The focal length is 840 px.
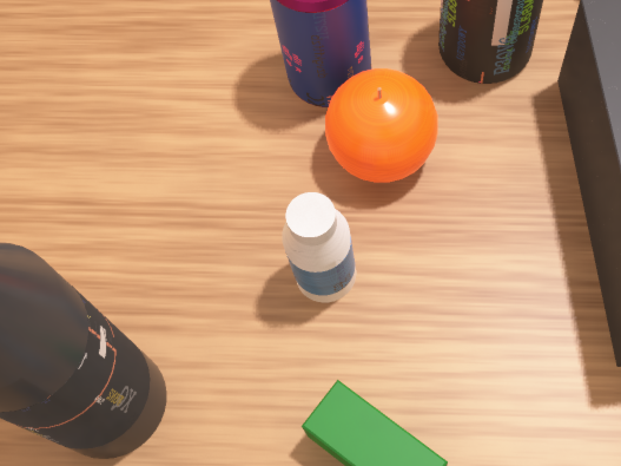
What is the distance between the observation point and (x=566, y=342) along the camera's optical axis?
56.1 cm

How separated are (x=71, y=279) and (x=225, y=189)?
0.418 feet

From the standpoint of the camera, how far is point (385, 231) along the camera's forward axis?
1.996ft

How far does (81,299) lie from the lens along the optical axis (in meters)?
0.45

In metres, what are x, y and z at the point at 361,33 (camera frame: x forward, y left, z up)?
(0.592, -0.036, 0.139)

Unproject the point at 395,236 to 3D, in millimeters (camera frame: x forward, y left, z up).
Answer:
(606, -61, -3)

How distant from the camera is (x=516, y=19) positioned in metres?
0.58

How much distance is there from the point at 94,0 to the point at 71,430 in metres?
0.39

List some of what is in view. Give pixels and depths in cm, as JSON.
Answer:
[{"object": "block", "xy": [375, 447], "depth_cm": 50.9}, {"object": "can", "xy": [490, 12], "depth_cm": 56.7}, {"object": "bottle", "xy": [318, 248], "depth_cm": 51.9}]

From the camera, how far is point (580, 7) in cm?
55.8

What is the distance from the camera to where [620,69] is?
0.53 meters

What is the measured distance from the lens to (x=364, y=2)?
0.58 metres

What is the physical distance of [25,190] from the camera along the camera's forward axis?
654 millimetres
